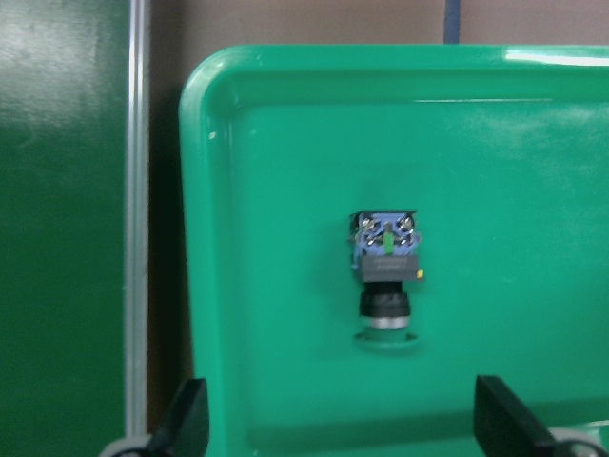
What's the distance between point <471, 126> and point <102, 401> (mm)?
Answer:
271 mm
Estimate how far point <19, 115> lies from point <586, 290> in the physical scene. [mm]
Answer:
352 mm
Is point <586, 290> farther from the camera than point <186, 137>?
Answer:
yes
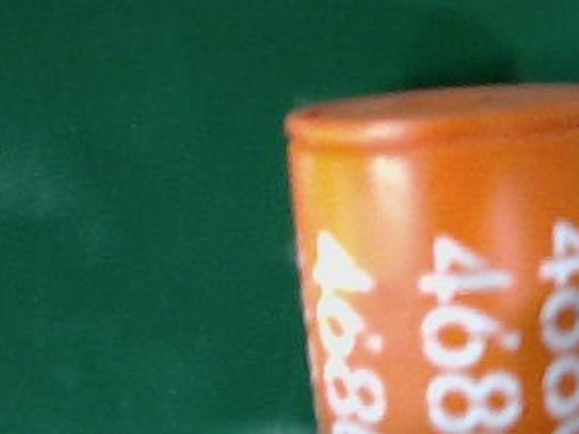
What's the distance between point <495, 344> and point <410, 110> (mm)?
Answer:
34 mm
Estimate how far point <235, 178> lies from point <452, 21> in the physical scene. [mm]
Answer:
44 mm
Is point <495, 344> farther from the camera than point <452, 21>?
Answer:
no
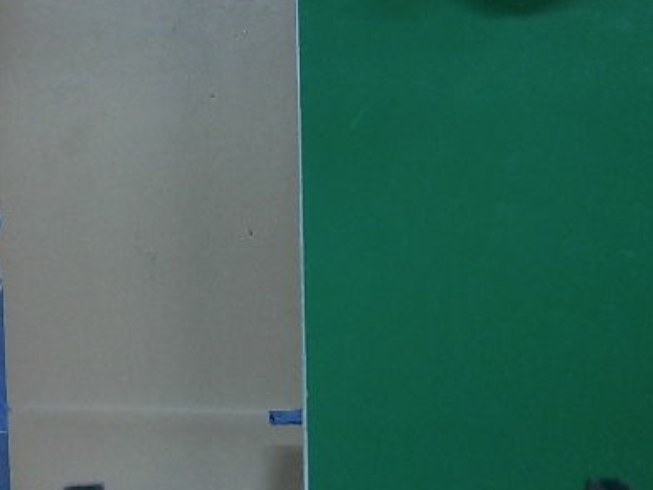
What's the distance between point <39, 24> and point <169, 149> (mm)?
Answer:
87 mm
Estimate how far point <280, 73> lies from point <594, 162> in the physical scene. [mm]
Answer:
149 mm
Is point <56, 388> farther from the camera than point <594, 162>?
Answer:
yes
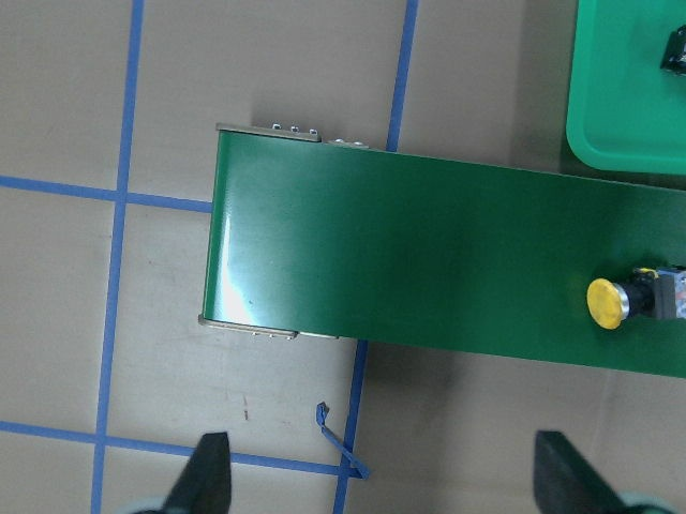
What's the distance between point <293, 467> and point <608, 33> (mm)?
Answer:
494 mm
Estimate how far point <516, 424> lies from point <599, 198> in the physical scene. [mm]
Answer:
231 mm
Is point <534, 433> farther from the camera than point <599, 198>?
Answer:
yes
